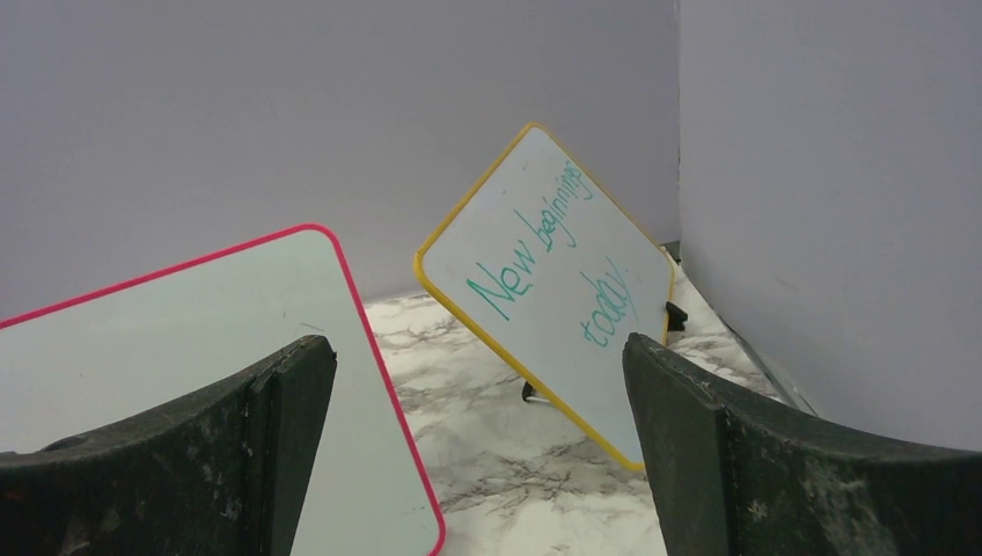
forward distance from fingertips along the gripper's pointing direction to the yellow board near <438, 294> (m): 0.162
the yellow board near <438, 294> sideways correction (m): left by 0.038
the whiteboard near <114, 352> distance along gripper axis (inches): 4.9
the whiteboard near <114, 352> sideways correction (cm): left by 29.0
